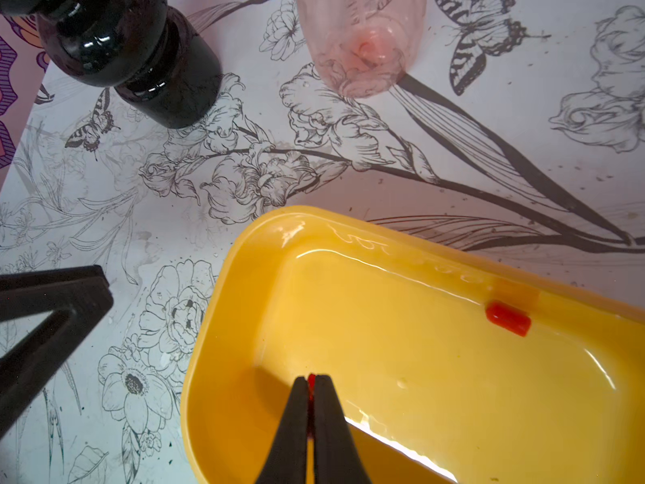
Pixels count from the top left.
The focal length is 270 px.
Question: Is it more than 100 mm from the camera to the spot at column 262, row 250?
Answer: yes

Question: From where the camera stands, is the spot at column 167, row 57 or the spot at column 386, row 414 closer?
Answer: the spot at column 386, row 414

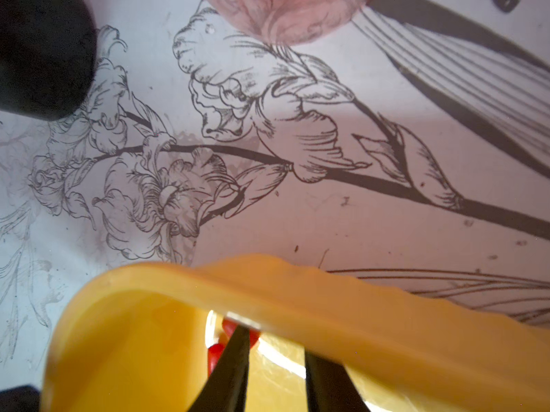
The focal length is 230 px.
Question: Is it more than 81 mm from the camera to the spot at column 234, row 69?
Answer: yes

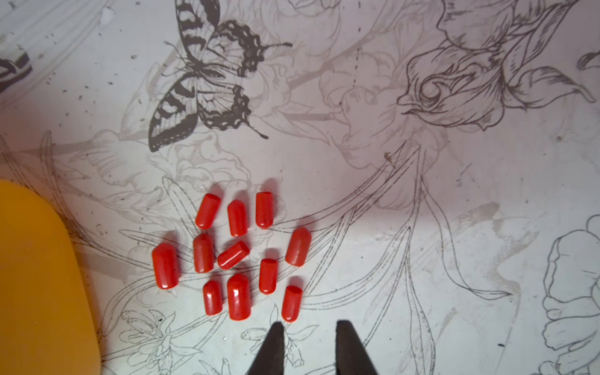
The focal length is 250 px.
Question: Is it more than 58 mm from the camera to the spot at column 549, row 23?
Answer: yes

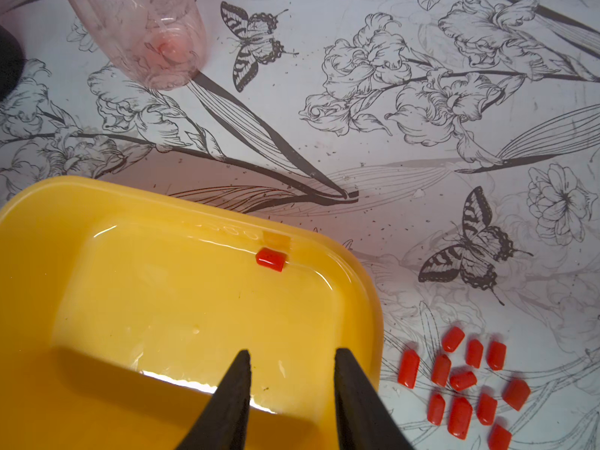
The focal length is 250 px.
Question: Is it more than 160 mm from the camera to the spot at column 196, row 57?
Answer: yes

